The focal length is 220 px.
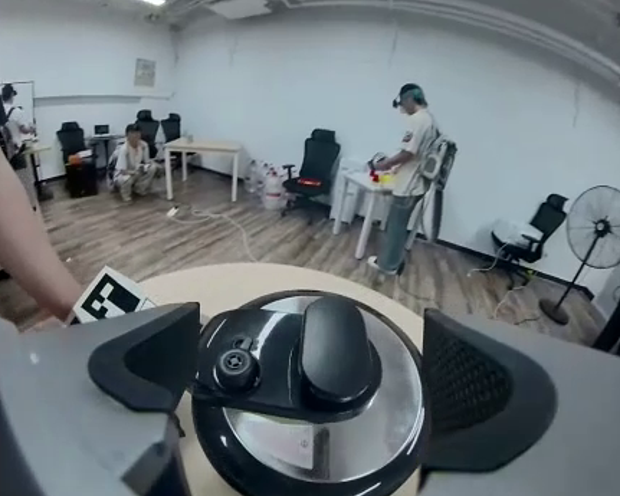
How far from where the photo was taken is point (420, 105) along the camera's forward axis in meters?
1.35

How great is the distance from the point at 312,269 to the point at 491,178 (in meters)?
2.47

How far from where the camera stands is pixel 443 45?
5.460 feet

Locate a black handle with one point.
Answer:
[338,350]

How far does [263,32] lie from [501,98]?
11.828 feet

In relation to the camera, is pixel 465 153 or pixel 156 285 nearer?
pixel 156 285

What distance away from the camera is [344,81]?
2.35m

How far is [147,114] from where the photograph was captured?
2.89 meters

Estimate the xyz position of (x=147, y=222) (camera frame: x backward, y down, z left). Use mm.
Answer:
(-2140, -234, 1862)

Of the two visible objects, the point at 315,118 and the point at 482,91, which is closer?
the point at 482,91

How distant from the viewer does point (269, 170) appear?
2.94m

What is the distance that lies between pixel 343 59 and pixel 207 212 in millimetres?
2749

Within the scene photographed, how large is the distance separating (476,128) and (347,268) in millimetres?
2310

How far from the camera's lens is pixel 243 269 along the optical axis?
68.1 cm

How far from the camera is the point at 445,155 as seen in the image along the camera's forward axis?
137.4cm

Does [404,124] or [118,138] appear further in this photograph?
[118,138]

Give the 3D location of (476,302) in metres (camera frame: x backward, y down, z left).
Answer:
(-1.814, 0.584, -1.594)

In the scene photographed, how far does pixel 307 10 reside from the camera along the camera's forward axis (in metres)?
2.01
